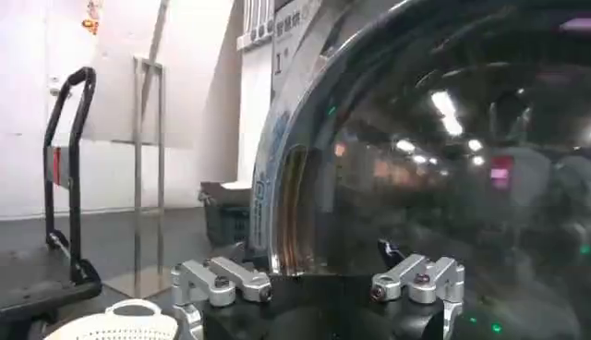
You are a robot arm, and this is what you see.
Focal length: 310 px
At what distance from the camera does the point at (291,168) appear? -> 39.0 centimeters
Using depth, how far is the point at (291,168) from the point at (58,236)? -> 140.1 centimeters
Give the depth of the point at (69,176) relative to the camera. -> 92.4 centimeters
Depth to the point at (339,78), please. -> 33.8 centimeters
